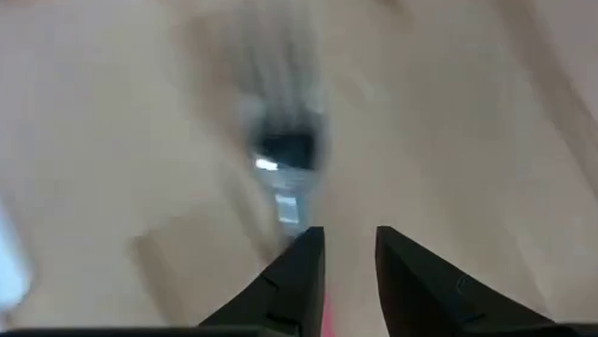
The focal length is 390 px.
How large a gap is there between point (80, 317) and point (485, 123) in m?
0.167

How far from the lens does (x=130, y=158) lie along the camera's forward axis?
0.148m

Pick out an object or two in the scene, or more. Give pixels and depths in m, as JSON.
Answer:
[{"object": "red fork", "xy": [289, 171], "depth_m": 0.144}]

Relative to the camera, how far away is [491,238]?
0.141 metres

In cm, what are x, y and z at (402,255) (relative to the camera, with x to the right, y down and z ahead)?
(2.2, 1.9, 8.2)

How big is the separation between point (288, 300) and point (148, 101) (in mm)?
108

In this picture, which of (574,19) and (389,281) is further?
(574,19)

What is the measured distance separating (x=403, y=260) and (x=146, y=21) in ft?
0.416

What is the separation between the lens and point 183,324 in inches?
5.75

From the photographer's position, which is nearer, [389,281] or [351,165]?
[389,281]

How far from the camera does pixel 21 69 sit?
0.150 meters

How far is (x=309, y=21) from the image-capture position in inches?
5.70

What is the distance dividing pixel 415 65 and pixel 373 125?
27mm

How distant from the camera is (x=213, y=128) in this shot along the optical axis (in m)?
0.146

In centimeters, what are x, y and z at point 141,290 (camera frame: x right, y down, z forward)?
(-5.8, 4.5, 14.7)

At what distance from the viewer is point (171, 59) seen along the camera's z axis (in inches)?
5.80

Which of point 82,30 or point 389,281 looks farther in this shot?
point 82,30

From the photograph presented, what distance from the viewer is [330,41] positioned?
0.474 feet
